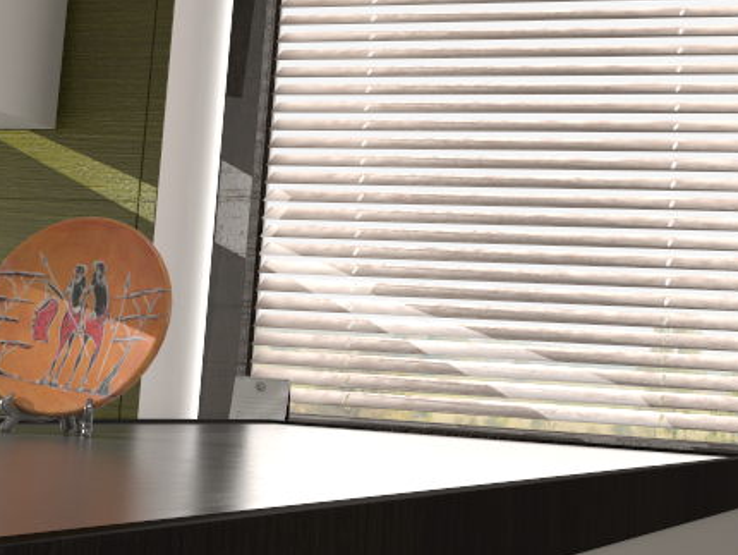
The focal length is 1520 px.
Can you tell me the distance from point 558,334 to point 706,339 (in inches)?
10.7

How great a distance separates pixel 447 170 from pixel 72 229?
11283 millimetres

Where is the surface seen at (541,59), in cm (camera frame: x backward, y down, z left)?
(-1305, -189, -149)

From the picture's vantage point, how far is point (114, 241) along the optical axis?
4.55 feet

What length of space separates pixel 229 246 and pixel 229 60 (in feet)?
1.21

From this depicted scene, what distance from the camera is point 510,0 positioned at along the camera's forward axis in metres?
2.83

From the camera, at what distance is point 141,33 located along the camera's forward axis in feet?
9.63

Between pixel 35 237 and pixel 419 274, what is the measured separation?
1.51 m

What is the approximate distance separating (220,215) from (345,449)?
1.67 m

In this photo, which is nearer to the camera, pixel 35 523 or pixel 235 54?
pixel 35 523

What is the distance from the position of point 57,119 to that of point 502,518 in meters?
2.23

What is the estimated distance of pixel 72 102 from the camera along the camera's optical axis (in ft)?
9.79

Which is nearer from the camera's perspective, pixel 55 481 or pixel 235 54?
pixel 55 481

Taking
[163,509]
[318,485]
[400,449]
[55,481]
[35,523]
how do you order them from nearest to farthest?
[35,523] < [163,509] < [55,481] < [318,485] < [400,449]

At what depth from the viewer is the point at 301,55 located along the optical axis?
301 cm

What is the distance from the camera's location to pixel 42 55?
293 cm

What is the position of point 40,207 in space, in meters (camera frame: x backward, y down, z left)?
(-2.99, -0.14, 0.62)

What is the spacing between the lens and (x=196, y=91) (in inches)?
118

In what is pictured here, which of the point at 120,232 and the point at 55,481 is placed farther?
the point at 120,232

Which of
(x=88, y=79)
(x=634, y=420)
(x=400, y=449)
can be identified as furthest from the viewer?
(x=88, y=79)

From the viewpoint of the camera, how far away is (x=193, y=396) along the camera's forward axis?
3.03 m

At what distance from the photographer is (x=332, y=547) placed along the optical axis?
70 cm

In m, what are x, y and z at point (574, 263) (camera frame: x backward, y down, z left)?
(-2.73, -0.02, -0.37)
